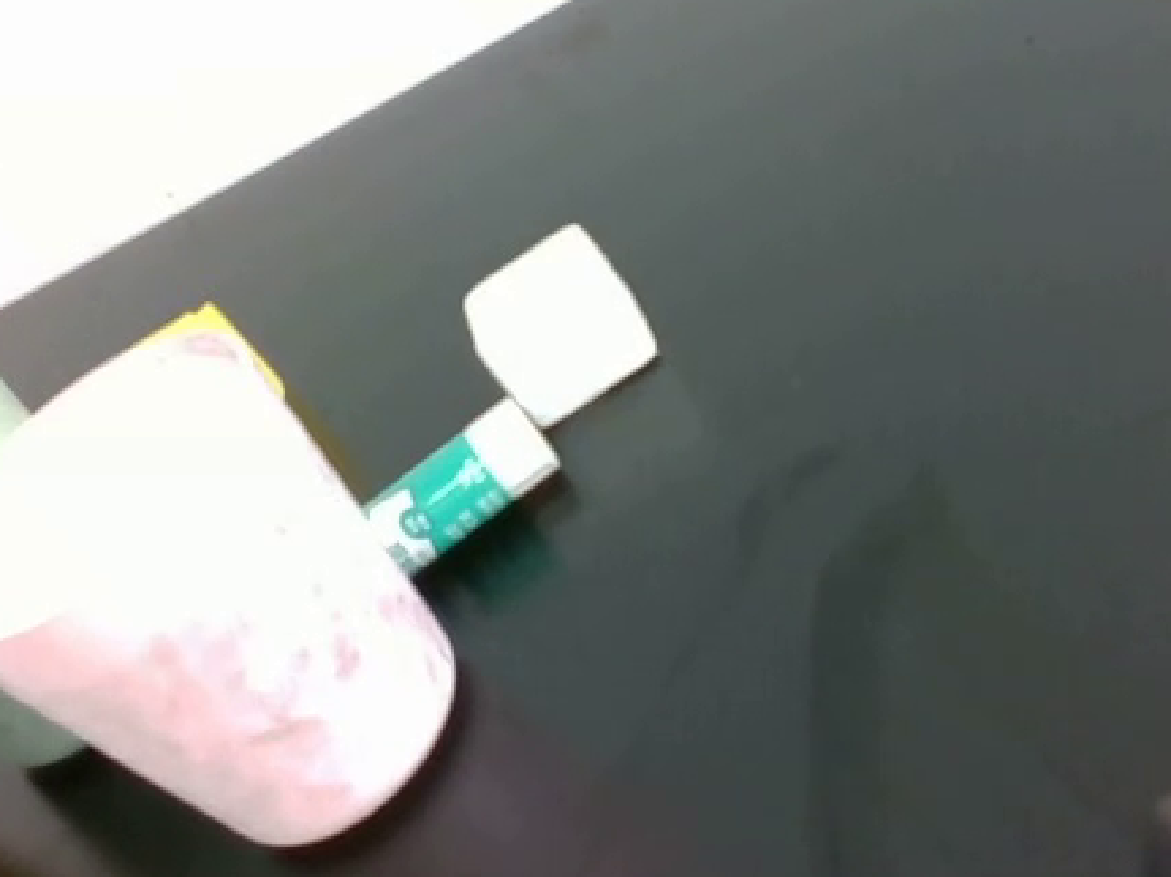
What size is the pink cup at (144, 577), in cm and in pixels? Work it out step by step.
Actual size: about 9.6 cm
Endpoints: (28, 422), (336, 832)
Size in the image = sqrt((336 - 28)^2 + (832 - 422)^2) = 513 px
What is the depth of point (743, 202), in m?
0.370
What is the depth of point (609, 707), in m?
0.281
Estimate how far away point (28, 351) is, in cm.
56.5
